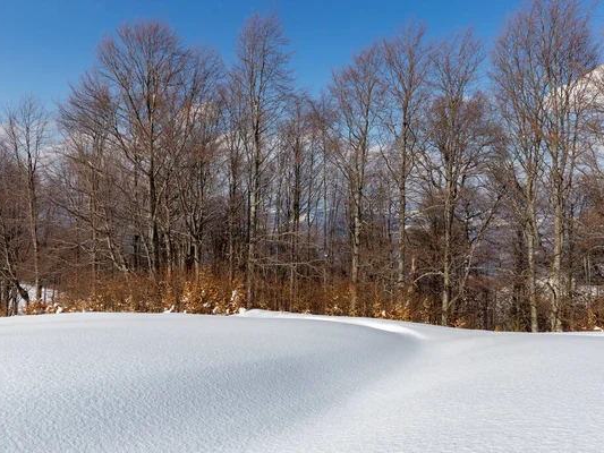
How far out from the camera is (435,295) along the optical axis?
17268mm

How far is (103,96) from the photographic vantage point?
12177 millimetres

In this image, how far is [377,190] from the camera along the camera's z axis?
755 inches

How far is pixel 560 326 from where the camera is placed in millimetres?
10096

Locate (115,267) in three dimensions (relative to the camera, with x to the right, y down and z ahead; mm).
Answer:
(-6852, 1515, 14656)

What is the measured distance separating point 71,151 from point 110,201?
3.37 m

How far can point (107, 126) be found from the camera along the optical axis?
1237cm

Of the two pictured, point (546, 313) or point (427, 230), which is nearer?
point (546, 313)

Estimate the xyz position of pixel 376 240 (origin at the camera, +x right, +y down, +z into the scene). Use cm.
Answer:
(395, 75, 2157)

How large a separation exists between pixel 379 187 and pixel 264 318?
47.3ft

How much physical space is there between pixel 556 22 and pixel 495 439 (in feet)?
42.0

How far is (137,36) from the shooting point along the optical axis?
12.1 metres

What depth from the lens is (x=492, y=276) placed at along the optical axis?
58.9 ft

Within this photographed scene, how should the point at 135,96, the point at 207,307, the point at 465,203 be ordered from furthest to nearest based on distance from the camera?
the point at 465,203
the point at 135,96
the point at 207,307

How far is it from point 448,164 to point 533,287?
14.3 ft

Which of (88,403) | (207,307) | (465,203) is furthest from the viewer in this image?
(465,203)

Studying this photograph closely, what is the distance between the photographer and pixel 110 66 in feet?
40.0

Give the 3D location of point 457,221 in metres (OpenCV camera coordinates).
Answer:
(7.27, -0.24, 19.20)

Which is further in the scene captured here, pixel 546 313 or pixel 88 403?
pixel 546 313

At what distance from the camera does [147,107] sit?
484 inches

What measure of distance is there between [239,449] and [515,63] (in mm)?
12968

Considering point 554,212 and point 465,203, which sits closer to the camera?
point 554,212

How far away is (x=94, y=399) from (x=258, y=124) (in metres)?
11.2
